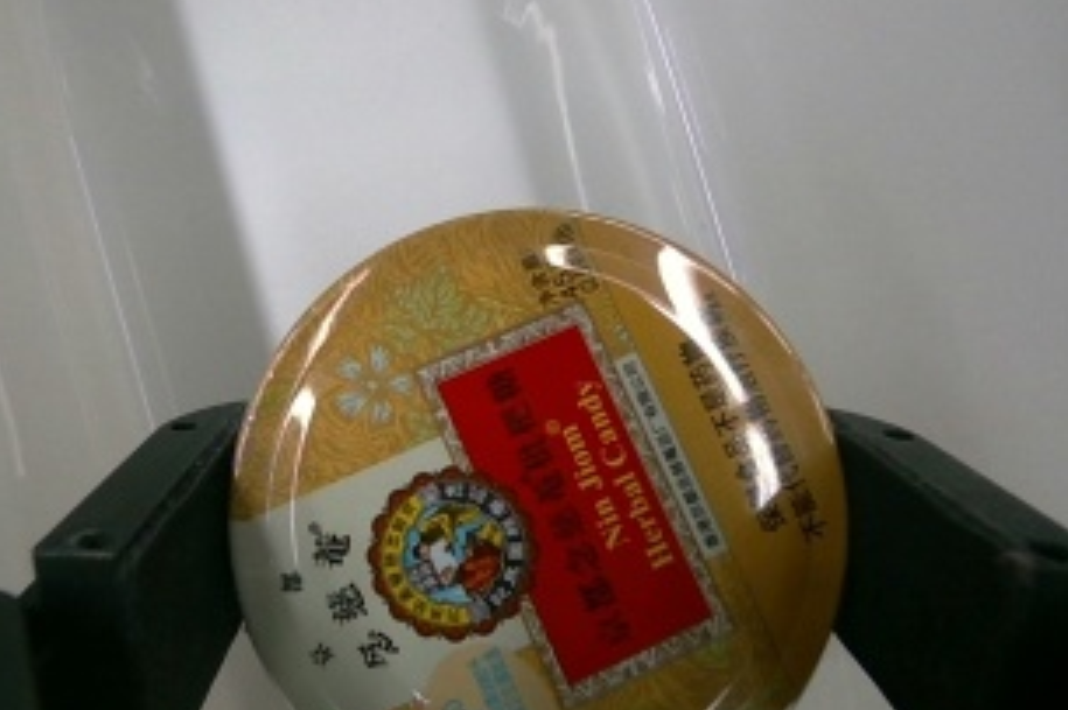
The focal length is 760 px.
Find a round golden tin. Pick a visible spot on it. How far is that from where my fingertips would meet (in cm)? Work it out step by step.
Where the fingertips would meet: pixel (510, 435), depth ≈ 11.2 cm
Round golden tin: pixel (537, 508), depth ≈ 8.0 cm
Forward = object depth - fingertip depth = 8.0 - 11.2 = -3.2 cm
Right of the fingertips ≈ 0.0 cm
Down from the fingertips ≈ 0.6 cm
Total distance = sqrt(forward^2 + right^2 + down^2) = sqrt((-3.2)^2 + 0.0^2 + 0.6^2) = 3.3 cm
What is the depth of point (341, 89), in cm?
19.4
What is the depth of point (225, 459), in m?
0.086
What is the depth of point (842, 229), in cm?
20.6
